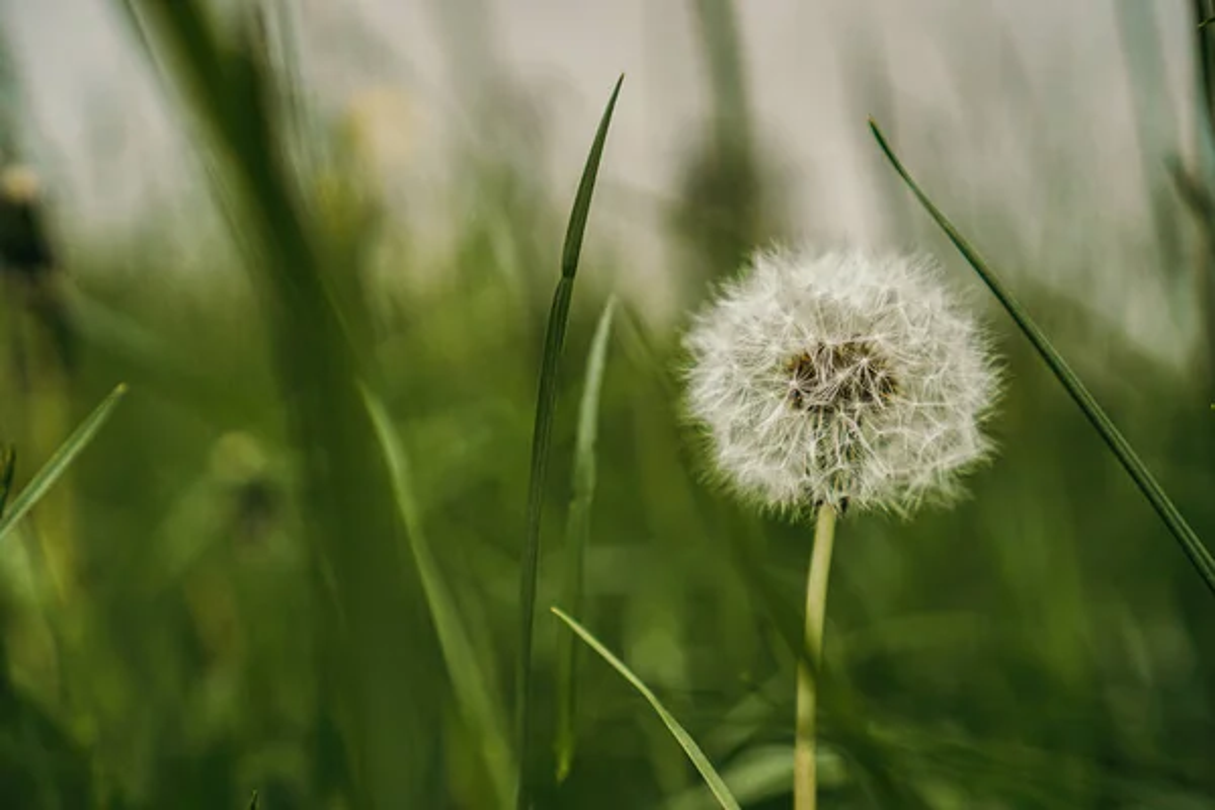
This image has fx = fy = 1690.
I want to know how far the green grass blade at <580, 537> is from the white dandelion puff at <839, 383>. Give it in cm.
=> 4.4
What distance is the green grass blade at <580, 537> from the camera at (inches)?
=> 9.6
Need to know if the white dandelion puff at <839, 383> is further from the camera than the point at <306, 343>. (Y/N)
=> Y.
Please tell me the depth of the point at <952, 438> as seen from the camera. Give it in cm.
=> 25.5
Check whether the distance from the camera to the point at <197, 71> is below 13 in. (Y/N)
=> Y.
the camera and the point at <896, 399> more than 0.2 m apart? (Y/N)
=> Y.
